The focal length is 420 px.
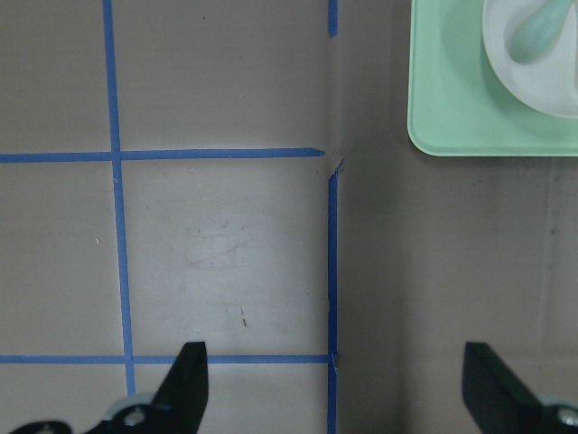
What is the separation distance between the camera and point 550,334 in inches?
19.19

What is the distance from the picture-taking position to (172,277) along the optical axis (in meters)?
0.489

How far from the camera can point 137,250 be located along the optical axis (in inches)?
19.13

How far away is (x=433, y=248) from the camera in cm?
47.8

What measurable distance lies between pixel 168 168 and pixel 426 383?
15.37 inches

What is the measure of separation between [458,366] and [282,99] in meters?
0.368

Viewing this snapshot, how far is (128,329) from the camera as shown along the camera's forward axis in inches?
19.65

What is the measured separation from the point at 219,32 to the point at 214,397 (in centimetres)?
41.9

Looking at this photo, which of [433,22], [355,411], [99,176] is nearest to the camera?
[433,22]

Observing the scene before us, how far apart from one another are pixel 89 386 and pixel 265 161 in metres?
0.345

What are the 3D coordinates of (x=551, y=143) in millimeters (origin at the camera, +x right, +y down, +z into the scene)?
(278, -80, 459)

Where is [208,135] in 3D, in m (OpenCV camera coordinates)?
(-0.098, -0.090, 0.467)

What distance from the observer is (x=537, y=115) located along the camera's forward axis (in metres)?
0.456

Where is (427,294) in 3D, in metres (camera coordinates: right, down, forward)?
(0.151, 0.089, 0.485)

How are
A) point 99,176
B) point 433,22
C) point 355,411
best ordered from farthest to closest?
point 355,411
point 99,176
point 433,22

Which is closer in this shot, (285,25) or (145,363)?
(285,25)

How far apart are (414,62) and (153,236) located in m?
0.346

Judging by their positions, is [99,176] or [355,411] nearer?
[99,176]

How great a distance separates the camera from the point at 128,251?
486 millimetres

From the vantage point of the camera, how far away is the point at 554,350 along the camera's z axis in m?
0.490

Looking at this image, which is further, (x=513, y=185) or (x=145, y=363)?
(x=145, y=363)

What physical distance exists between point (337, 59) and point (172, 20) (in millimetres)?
182

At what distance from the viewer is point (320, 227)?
1.568 feet
